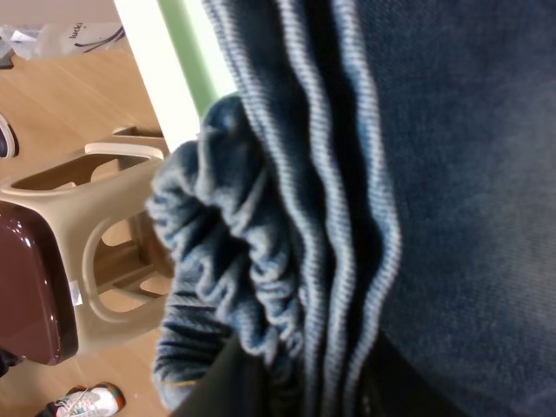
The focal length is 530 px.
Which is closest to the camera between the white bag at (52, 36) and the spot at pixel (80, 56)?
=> white bag at (52, 36)
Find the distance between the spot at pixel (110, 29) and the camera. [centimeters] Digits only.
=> 106.0
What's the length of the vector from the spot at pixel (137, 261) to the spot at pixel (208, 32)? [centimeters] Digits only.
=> 112.7
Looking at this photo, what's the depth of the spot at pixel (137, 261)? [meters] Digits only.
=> 1.305
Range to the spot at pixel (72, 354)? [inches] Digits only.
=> 33.5
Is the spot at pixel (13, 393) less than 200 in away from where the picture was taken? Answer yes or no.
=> yes
